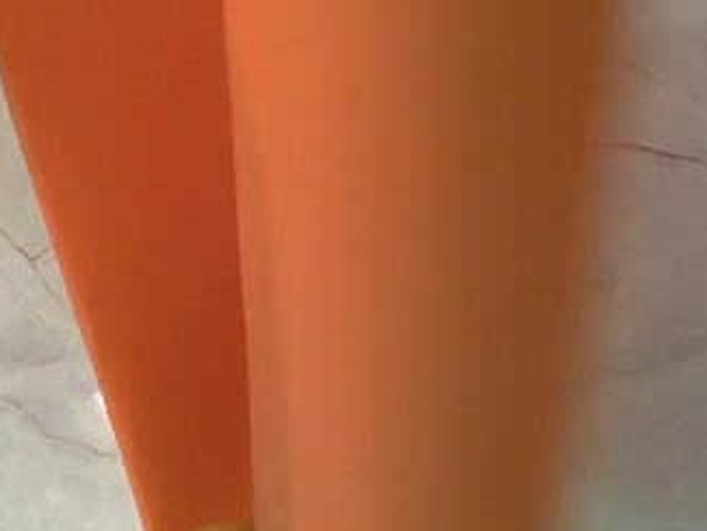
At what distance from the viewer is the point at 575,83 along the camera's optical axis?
94 millimetres

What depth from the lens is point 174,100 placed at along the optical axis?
0.371 ft

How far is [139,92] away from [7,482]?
0.063 meters

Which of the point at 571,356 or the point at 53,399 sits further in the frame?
the point at 53,399

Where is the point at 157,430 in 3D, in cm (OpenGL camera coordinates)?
(-2.8, -2.3, -11.8)

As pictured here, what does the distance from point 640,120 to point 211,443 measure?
0.225 ft

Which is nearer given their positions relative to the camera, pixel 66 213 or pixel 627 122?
pixel 627 122

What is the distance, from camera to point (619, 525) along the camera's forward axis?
4.02 inches

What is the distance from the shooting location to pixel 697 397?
98mm

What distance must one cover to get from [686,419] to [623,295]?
15 mm

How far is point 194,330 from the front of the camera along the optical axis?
0.385 ft

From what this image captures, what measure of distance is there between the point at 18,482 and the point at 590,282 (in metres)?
0.088

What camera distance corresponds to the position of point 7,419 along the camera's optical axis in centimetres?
12.5

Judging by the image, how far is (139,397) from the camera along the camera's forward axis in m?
0.118

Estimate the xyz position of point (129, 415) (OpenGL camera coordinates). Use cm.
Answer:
(-3.2, -2.1, -11.9)

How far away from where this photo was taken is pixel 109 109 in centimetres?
11.4

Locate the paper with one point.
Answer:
(402,154)
